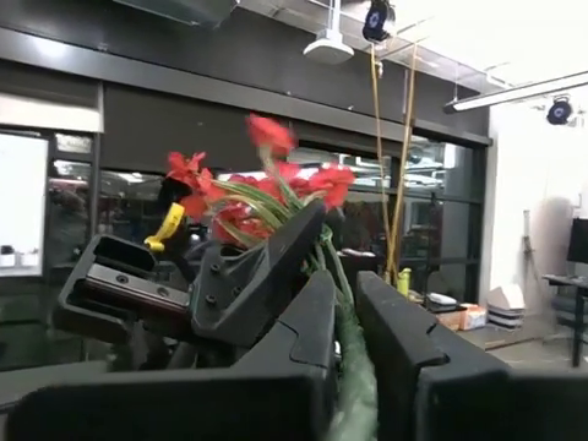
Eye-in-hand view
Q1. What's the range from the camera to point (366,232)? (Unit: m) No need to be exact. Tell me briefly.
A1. Depth: 4.1 metres.

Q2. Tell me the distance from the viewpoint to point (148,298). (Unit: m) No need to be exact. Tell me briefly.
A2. It's about 0.2 metres away.

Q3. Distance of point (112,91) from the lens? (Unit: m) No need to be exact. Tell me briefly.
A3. Somewhere near 3.0 metres.

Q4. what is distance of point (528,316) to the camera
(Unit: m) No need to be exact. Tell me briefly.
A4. It's about 5.0 metres away.

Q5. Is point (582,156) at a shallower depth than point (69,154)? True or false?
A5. False.

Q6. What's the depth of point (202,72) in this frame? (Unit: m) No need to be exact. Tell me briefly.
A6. Looks like 3.3 metres.

